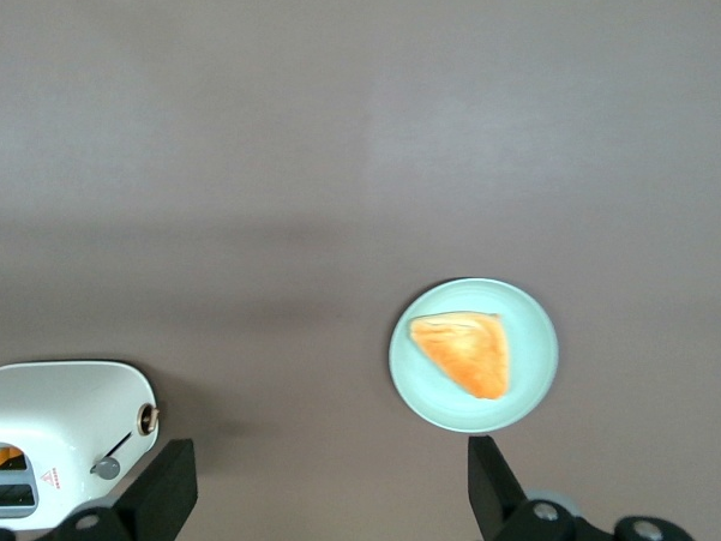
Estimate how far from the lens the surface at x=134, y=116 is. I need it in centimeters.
That's 54.5 centimeters.
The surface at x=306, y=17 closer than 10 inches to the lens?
no
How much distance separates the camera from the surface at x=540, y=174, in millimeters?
About 533 millimeters.
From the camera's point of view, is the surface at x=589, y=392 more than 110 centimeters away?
no
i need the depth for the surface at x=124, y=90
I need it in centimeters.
I'd estimate 54.0 centimeters.
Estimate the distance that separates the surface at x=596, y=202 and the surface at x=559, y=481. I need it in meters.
Estimated: 0.368 meters.
